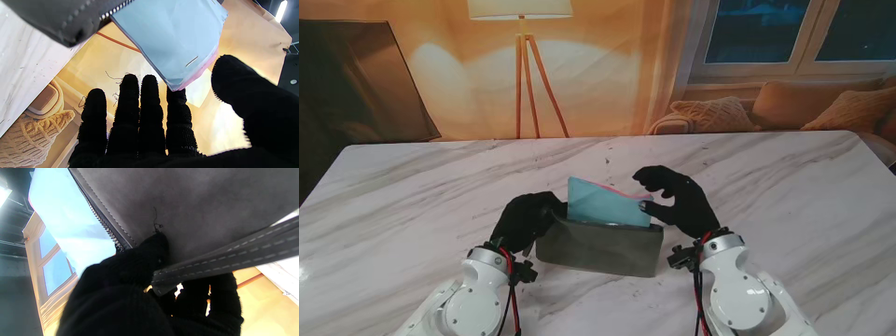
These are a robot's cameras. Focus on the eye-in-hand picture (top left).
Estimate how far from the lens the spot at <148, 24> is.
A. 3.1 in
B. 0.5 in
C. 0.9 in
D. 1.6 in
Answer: A
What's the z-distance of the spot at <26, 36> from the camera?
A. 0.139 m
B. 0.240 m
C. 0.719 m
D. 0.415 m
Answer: B
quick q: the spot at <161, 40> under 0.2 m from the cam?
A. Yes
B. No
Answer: A
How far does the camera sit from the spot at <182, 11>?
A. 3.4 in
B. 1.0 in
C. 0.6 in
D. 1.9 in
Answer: A
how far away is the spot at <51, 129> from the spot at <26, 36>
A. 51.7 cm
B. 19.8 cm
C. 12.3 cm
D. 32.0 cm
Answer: D
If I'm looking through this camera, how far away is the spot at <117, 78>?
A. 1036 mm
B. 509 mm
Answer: B
